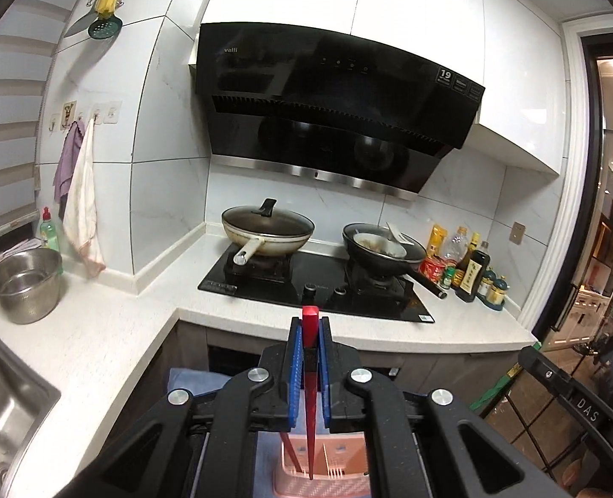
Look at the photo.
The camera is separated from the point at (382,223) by 116.1 cm.
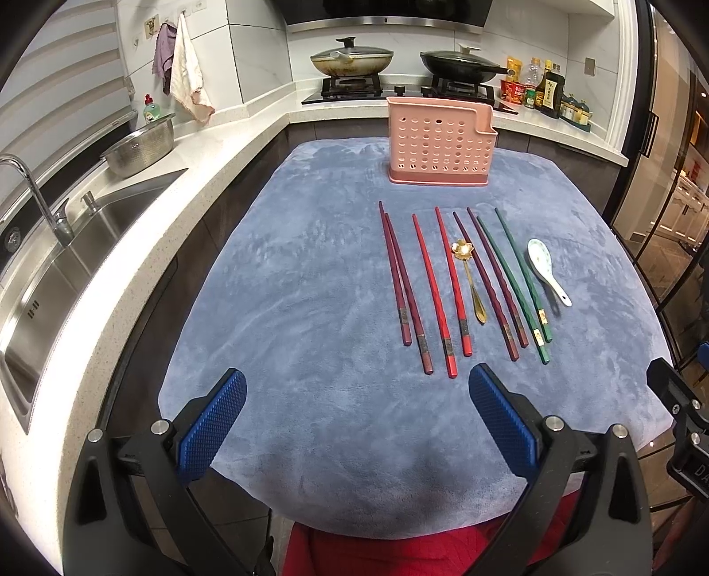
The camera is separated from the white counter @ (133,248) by 28.8 cm.
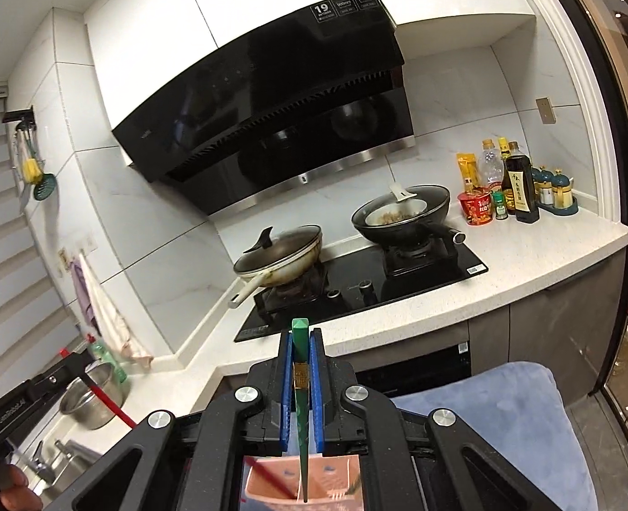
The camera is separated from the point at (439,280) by 68.2 cm.
